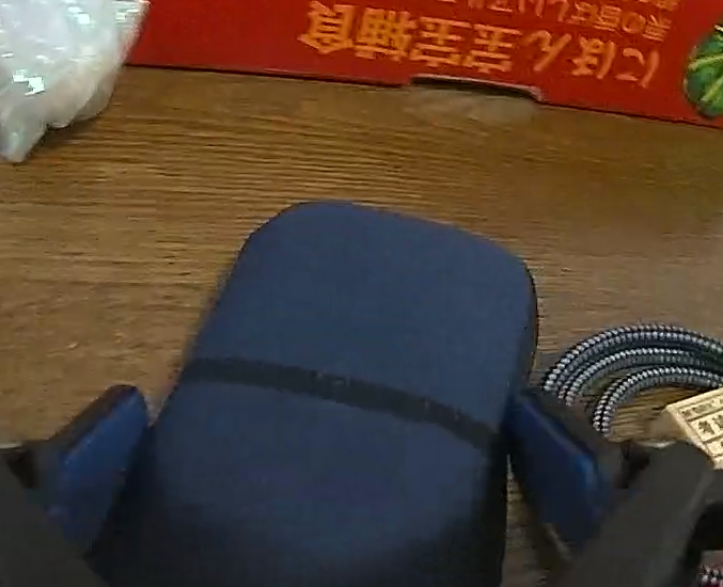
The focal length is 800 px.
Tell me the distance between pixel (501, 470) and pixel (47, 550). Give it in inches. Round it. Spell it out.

Four inches

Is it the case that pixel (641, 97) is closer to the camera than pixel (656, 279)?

No

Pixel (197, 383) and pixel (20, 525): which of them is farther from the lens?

Pixel (197, 383)

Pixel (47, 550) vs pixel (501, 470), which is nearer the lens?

Pixel (47, 550)

